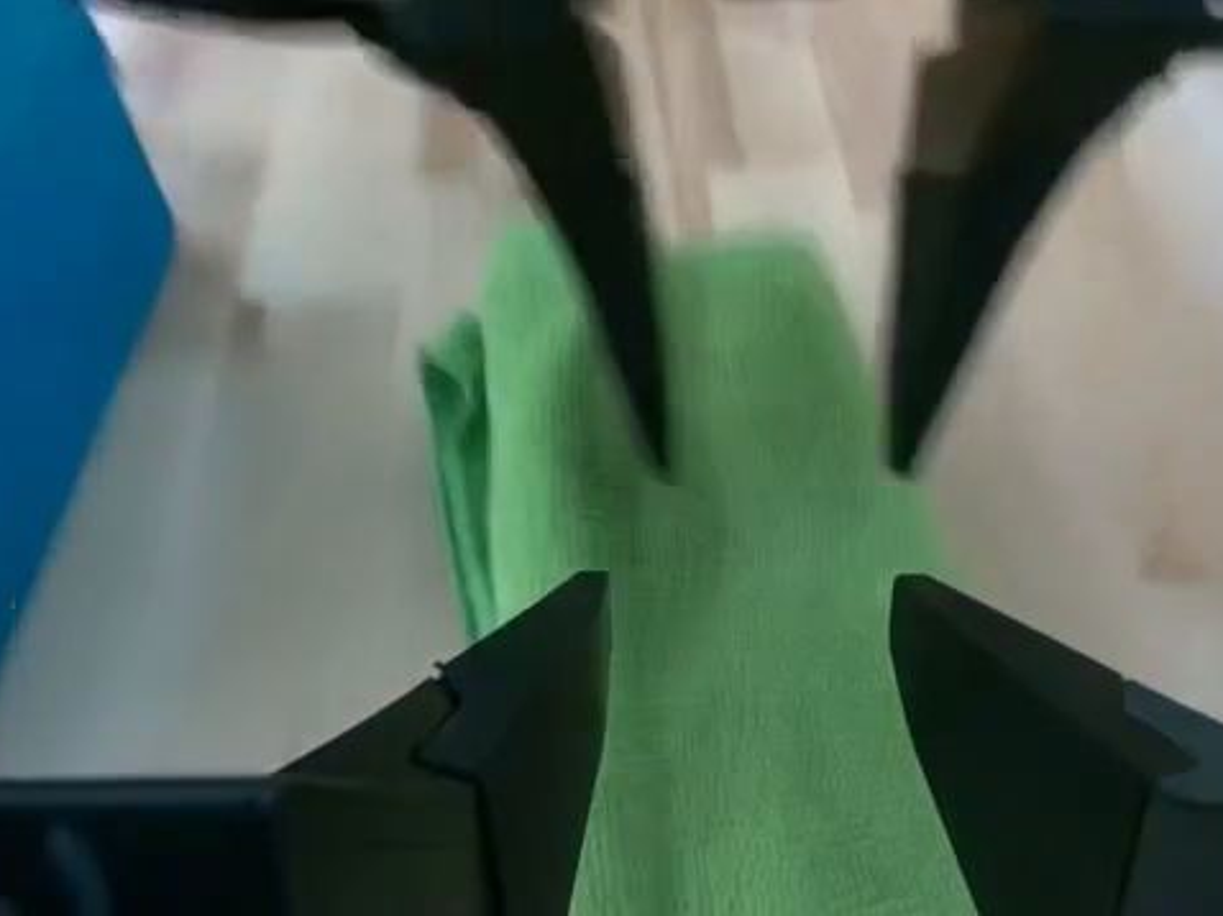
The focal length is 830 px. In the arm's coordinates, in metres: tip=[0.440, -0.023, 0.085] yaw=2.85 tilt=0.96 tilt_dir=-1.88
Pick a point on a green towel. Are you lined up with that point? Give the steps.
Green towel: at (763, 814)
Going straight down, the gripper lands at: (725, 731)
Error right in the picture ≈ 0.007 m
Error up in the picture ≈ -0.014 m
Picture right, in the arm's axes = (cos(yaw), sin(yaw)) = (cos(2.85), sin(2.85)) = (-0.958, 0.287)
Picture up, in the arm's axes = (-sin(yaw), cos(yaw)) = (-0.287, -0.958)
Move = error right × picture right + error up × picture up = 0.007 × (-0.958, 0.287) + (-0.014) × (-0.287, -0.958) = (-0.003, 0.015) m
Target = tip + move = (0.440, -0.023) + (-0.003, 0.015) = (0.437, -0.008) m
Distance to move = √((-0.003)² + 0.015²) = 0.015 m
Lined up (within 0.02 m)? 0.015 < 0.02, so yes
